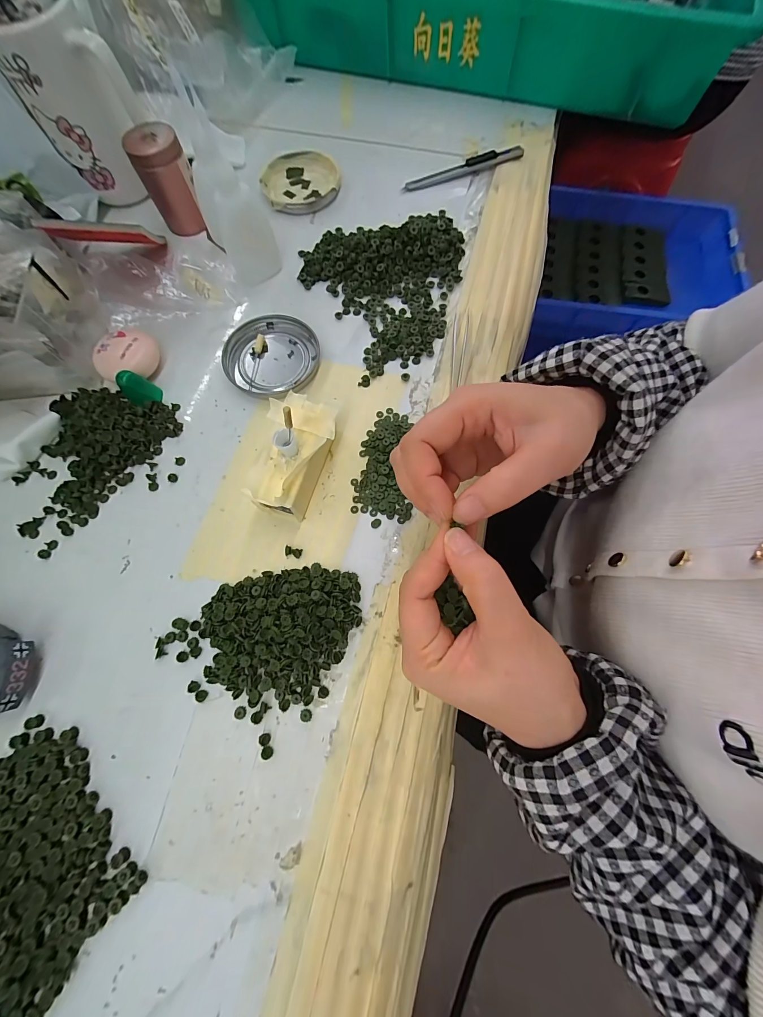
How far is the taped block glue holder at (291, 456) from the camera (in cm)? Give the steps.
Endpoints: (304, 395), (261, 505)
True size: about 8.5 cm
Apparent size = sqrt((304 - 261)^2 + (505 - 395)^2) = 118 px
Focal length: about 340 px
Distance = focal length * true size / apparent size = 340 * 8.5 / 118 = 24.5 cm
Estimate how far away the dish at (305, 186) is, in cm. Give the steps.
Endpoints: (260, 182), (341, 182)
True size: about 8.4 cm
Apparent size = 341 - 260 = 81 px
Distance = focal length * true size / apparent size = 340 * 8.4 / 81 = 35.3 cm
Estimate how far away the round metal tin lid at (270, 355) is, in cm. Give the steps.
Endpoints: (221, 355), (320, 355)
True size: about 8.4 cm
Apparent size = 320 - 221 = 99 px
Distance = focal length * true size / apparent size = 340 * 8.4 / 99 = 28.8 cm
